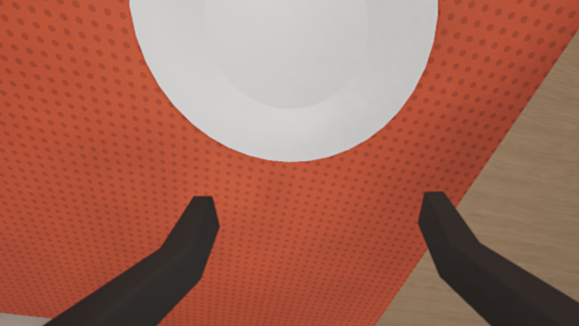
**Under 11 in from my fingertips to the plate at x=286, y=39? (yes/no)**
Yes.

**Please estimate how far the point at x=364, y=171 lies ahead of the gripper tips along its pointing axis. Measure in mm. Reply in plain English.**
The approach depth from the fingertips to the point at x=364, y=171 is about 183 mm.

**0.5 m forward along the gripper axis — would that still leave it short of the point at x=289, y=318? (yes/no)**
No.

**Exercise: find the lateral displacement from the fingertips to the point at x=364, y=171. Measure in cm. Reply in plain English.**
The left/right gap between the gripper fingers and the point at x=364, y=171 measures 5.0 cm to the right.

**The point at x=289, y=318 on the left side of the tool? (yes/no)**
Yes.

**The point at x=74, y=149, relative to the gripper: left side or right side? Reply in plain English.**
The point at x=74, y=149 lies to the gripper's left.

